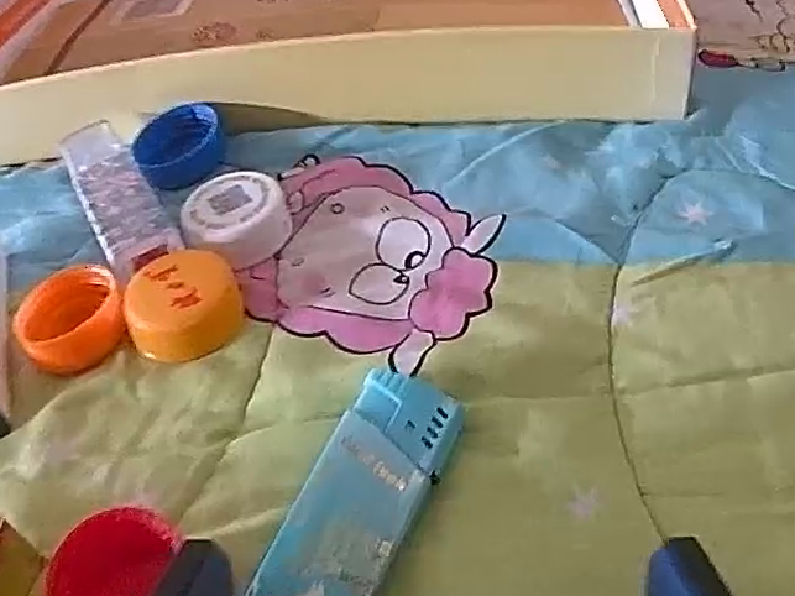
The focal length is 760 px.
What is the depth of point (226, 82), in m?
0.229
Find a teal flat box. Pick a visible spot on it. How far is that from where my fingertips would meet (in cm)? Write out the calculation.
Where the fingertips would meet: pixel (451, 561), depth ≈ 12.9 cm
Teal flat box: pixel (341, 578), depth ≈ 12.8 cm
Ahead = object depth − fingertip depth = 12.8 − 12.9 = -0.1 cm
Right of the fingertips ≈ -1.9 cm
Down from the fingertips ≈ 0.3 cm
Total distance = √(ahead² + right² + down²) = √((-0.1)² + (-1.9)² + 0.3²) = 1.9 cm
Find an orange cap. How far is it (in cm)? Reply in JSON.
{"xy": [69, 324], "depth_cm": 18.7}
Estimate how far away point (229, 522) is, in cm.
14.6
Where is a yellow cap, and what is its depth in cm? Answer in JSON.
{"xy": [183, 302], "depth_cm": 17.6}
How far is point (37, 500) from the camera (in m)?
0.152
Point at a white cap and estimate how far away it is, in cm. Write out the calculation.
Pixel: (236, 219)
Edge pixels: (189, 244), (286, 195)
Span in the image = √((286 − 189)² + (244 − 195)²) = 109 px
Physical span ≈ 2.9 cm
Distance = focal length × physical span / span in the image = 760 × 2.9 / 109 = 20.2 cm
